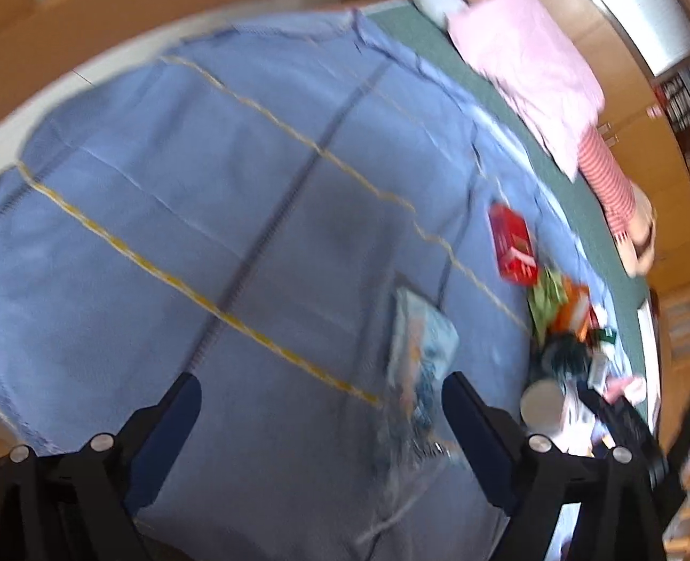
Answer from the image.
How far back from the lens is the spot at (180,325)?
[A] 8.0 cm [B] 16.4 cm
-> [B] 16.4 cm
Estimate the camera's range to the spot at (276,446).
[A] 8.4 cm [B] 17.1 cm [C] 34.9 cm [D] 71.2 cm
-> [B] 17.1 cm
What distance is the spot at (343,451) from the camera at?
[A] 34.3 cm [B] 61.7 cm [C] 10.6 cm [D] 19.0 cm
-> [D] 19.0 cm
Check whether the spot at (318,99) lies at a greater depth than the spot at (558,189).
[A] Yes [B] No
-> [B] No
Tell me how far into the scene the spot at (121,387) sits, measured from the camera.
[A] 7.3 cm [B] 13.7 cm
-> [B] 13.7 cm
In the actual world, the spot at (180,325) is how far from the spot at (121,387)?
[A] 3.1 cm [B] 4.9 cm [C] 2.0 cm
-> [B] 4.9 cm
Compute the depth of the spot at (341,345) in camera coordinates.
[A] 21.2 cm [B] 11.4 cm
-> [A] 21.2 cm
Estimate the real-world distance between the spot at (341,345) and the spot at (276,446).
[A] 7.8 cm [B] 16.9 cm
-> [A] 7.8 cm
